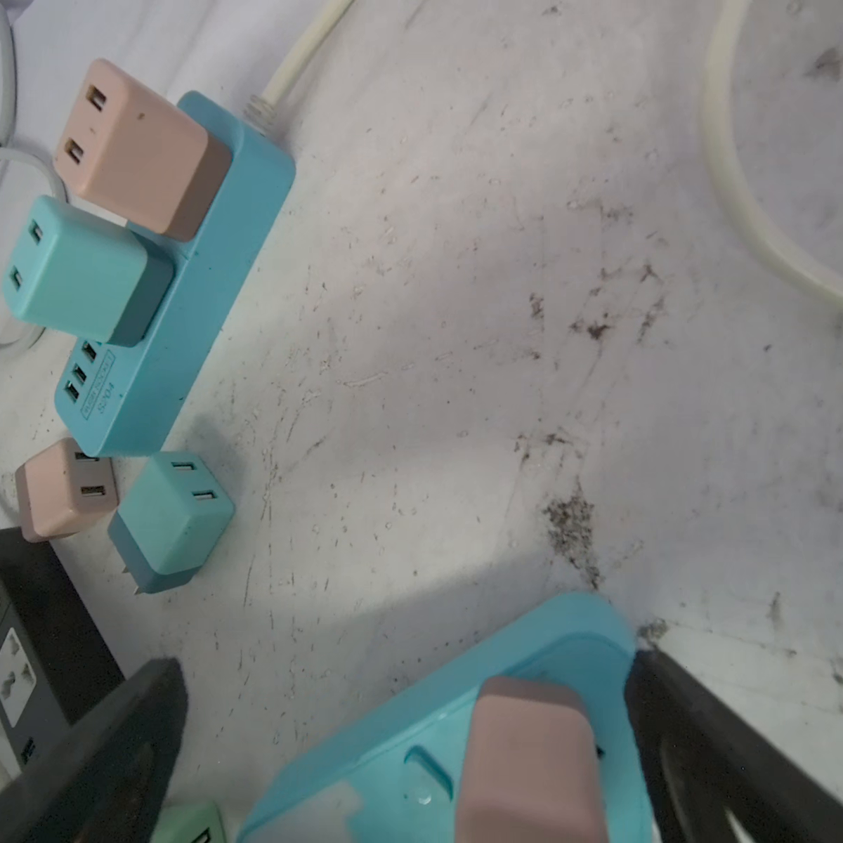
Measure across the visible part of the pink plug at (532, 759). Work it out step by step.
Real size ≈ 2.7 cm
Opposite edges: (464, 759), (599, 759)
Size in pixels = 599 - 464 = 135 px
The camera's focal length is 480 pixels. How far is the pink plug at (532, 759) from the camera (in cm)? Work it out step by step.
Depth = focal length × real size / size in pixels = 480 × 2.7 / 135 = 9.6 cm
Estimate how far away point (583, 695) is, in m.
0.118
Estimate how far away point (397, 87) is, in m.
0.194
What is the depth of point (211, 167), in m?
0.185
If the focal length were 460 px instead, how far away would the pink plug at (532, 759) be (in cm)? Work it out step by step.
Depth = focal length × real size / size in pixels = 460 × 2.7 / 135 = 9.2 cm
